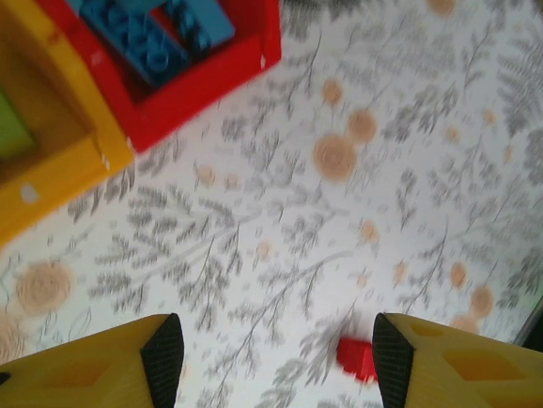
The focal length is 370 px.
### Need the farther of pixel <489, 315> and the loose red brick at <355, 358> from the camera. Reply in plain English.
Measured from the camera, the farther of pixel <489, 315> and the loose red brick at <355, 358> is pixel <489, 315>.

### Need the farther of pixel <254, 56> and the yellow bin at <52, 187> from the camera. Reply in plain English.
Measured from the camera, the farther of pixel <254, 56> and the yellow bin at <52, 187> is pixel <254, 56>.

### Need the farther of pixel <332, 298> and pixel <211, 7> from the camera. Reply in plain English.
Measured from the camera, the farther of pixel <332, 298> and pixel <211, 7> is pixel <332, 298>.

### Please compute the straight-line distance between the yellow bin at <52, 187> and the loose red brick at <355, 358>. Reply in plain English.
The actual distance between the yellow bin at <52, 187> and the loose red brick at <355, 358> is close to 8.8 inches.

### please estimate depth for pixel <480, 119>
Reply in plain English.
Judging by eye, pixel <480, 119> is 14.5 inches from the camera.

